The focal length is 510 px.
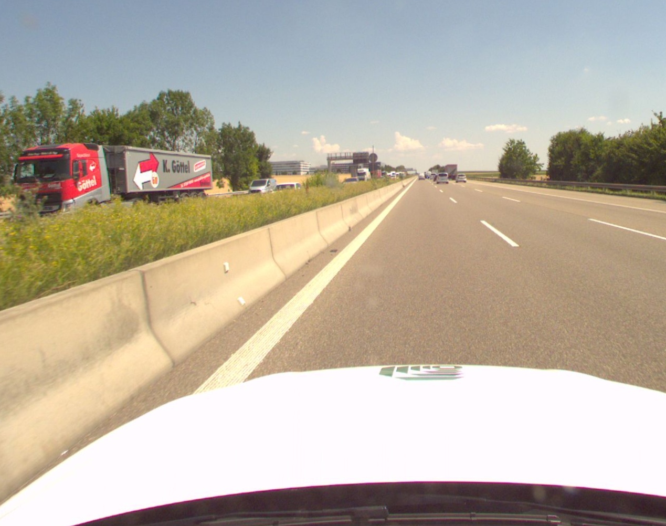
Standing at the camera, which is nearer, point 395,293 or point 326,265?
point 395,293

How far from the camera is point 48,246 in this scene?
4.97m

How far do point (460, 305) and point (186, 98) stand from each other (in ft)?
171

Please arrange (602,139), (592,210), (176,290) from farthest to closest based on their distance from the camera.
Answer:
(602,139), (592,210), (176,290)

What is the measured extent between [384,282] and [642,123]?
37.9 m

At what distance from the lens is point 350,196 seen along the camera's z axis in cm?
1820

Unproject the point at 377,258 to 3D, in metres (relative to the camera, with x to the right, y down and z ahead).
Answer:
(0.89, -0.10, 9.71)

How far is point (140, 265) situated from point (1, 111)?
34.3 metres

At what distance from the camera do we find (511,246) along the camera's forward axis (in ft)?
34.2

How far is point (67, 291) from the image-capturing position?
409 cm

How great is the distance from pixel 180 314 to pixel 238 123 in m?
70.1

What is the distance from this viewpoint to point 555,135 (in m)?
58.0

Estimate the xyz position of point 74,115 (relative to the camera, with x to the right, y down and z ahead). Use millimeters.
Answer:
(-17480, -10227, 37142)

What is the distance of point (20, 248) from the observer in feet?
15.4

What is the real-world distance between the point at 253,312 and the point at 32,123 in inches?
1372

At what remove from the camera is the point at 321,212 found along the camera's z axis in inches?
468

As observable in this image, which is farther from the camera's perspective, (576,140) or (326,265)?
(576,140)

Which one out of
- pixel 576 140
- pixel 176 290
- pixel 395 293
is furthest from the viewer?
pixel 576 140

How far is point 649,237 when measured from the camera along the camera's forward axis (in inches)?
437

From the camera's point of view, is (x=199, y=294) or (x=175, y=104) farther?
(x=175, y=104)

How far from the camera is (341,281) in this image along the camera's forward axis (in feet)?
25.4

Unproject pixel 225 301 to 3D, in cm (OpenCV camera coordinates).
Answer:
(-111, 37, 597)

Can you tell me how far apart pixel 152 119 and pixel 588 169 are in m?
41.2
